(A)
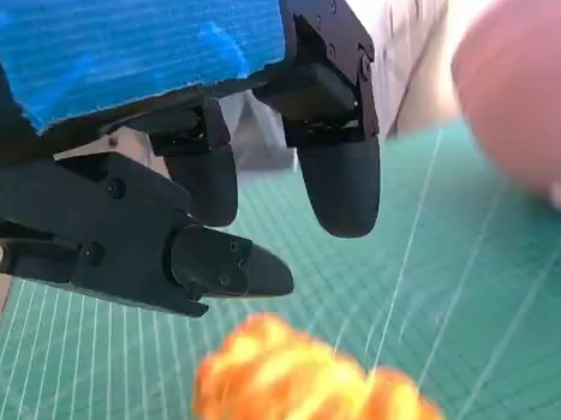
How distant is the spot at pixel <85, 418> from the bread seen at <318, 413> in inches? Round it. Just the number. 6
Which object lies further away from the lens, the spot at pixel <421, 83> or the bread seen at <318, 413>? spot at pixel <421, 83>
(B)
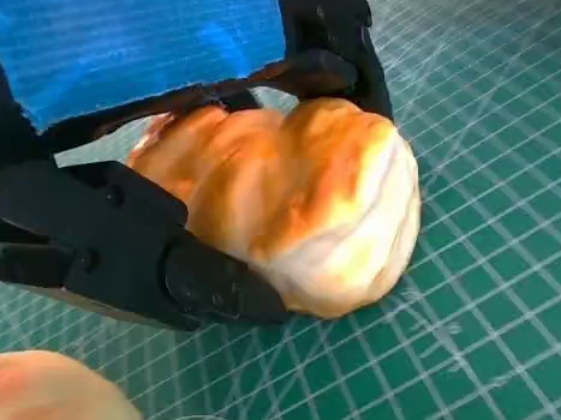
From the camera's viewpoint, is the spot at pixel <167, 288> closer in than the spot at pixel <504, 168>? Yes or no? Yes
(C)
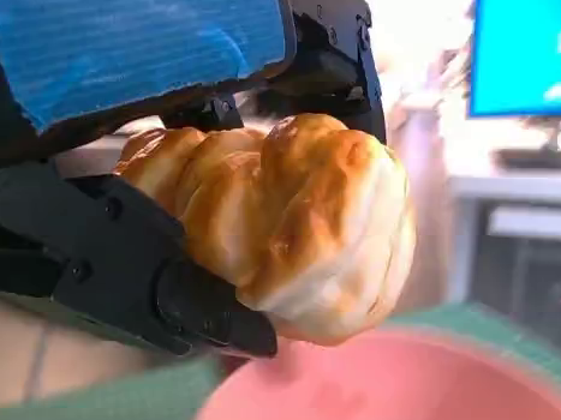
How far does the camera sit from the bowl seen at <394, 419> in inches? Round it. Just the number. 11
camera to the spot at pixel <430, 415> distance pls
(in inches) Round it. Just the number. 11
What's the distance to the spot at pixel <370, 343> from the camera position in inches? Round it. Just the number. 12
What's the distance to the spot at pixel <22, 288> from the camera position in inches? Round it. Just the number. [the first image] 14
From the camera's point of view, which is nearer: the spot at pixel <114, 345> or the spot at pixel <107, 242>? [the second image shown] spot at pixel <107, 242>
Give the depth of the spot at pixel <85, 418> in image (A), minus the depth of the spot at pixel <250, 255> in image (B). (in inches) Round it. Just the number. 6
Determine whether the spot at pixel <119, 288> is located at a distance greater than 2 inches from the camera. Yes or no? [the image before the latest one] Yes
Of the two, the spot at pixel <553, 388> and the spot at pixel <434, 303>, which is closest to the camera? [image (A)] spot at pixel <553, 388>
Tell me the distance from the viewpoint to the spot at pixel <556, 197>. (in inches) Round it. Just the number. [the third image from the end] 12
